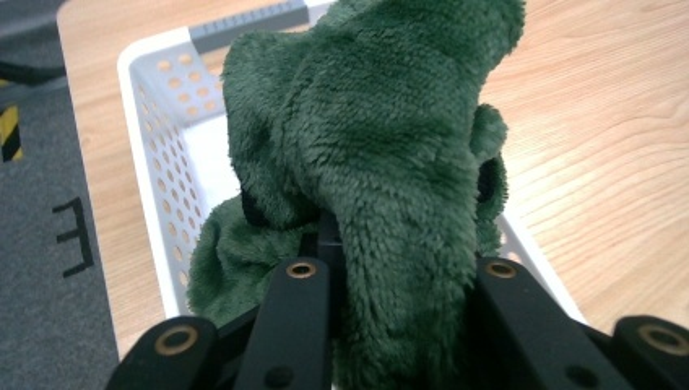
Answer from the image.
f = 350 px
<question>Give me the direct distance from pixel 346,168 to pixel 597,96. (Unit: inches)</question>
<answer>Roughly 12.7 inches.</answer>
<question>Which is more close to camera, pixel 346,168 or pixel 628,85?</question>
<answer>Pixel 346,168 is closer.</answer>
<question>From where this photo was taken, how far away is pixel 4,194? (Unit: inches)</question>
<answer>Depth: 35.8 inches.</answer>
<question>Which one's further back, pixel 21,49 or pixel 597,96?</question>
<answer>It's pixel 21,49.</answer>
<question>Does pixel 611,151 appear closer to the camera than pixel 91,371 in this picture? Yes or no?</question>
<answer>Yes.</answer>
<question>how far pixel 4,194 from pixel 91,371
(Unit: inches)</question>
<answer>Just about 20.9 inches.</answer>
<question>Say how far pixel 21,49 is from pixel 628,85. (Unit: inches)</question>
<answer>Straight line: 59.2 inches.</answer>
